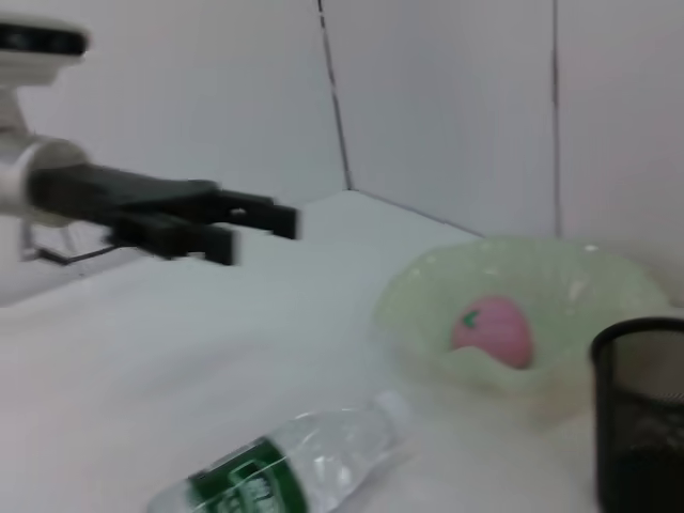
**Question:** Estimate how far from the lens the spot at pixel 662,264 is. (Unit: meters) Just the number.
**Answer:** 0.559

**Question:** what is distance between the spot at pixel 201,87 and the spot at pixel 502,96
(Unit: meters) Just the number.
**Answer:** 0.396

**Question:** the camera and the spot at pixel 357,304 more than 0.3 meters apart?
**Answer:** Yes.

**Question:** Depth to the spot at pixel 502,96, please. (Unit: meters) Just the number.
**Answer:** 0.645

